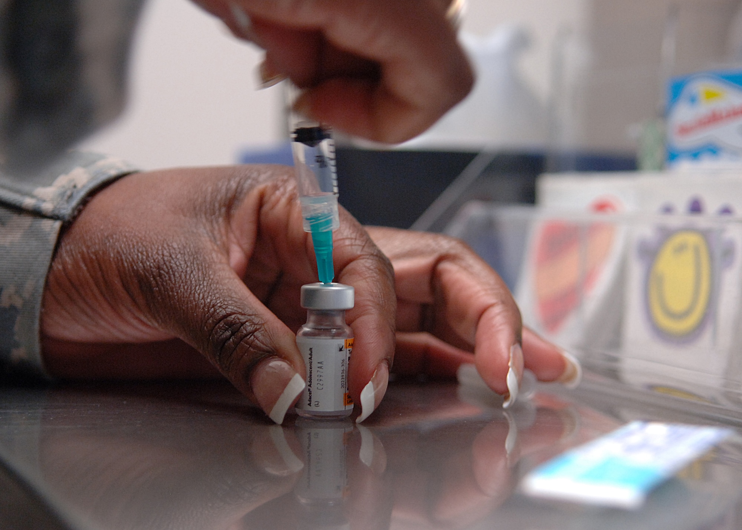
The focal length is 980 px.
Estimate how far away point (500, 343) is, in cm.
29.2
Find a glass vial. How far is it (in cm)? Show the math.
Pixel: (325, 351)
Edge pixels: (325, 418), (327, 284)
Apparent size = √((327 - 325)² + (418 - 284)²) = 134 px
Real size ≈ 3.6 cm
Depth = focal length × real size / apparent size = 980 × 3.6 / 134 = 26.3 cm
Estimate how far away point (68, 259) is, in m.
0.298
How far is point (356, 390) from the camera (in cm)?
26.6
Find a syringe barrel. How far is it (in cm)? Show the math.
Pixel: (314, 159)
Edge pixels: (306, 121), (319, 192)
Apparent size = √((319 - 306)² + (192 - 121)²) = 72 px
Real size ≈ 2.0 cm
Depth = focal length × real size / apparent size = 980 × 2.0 / 72 = 27.2 cm
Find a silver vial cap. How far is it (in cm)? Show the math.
Pixel: (327, 296)
Edge pixels: (301, 295), (354, 297)
Apparent size = √((354 - 301)² + (297 - 295)²) = 53 px
Real size ≈ 1.4 cm
Depth = focal length × real size / apparent size = 980 × 1.4 / 53 = 25.9 cm
